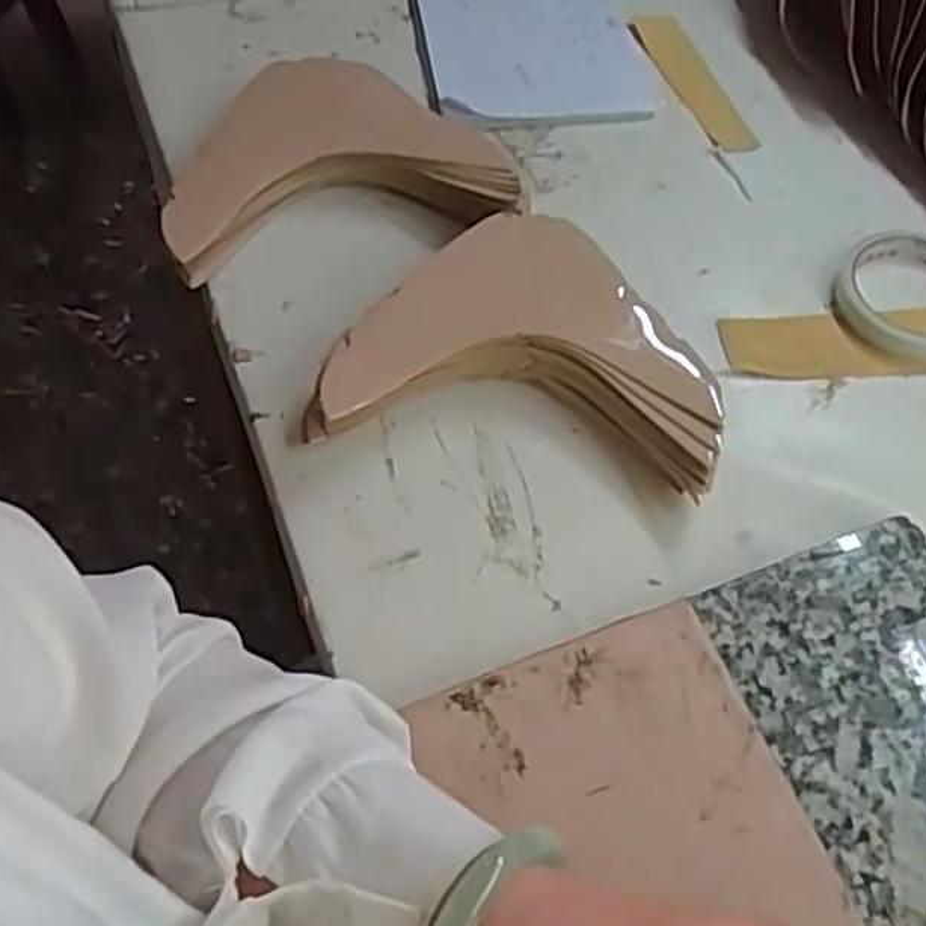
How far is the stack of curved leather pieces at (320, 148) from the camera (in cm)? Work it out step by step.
Opposite edges: (164, 241), (513, 159)
Actual size ~ 21.7 cm
Size in pixels = sqrt((513 - 164)**2 + (241 - 159)**2) = 359 px
Focal length ~ 960 px
Distance = focal length * actual size / size in pixels = 960 * 21.7 / 359 = 58.0 cm
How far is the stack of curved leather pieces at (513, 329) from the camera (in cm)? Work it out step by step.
Opposite edges: (320, 367), (724, 429)
Actual size ~ 21.5 cm
Size in pixels = sqrt((724 - 320)**2 + (429 - 367)**2) = 409 px
Distance = focal length * actual size / size in pixels = 960 * 21.5 / 409 = 50.5 cm
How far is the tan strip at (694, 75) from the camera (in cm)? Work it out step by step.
Opposite edges: (648, 15), (739, 152)
Actual size ~ 11.3 cm
Size in pixels = sqrt((739 - 648)**2 + (152 - 15)**2) = 164 px
Distance = focal length * actual size / size in pixels = 960 * 11.3 / 164 = 66.1 cm
